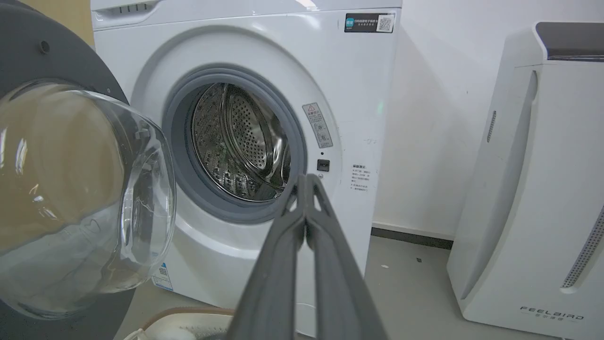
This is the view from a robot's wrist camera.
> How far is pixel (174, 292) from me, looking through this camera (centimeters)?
67.6
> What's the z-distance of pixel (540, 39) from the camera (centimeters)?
39.8
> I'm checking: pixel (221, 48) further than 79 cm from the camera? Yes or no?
No.
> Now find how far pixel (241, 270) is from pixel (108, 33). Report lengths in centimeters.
58.1
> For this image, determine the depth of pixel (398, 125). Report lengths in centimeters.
80.9
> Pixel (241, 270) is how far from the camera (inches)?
21.6
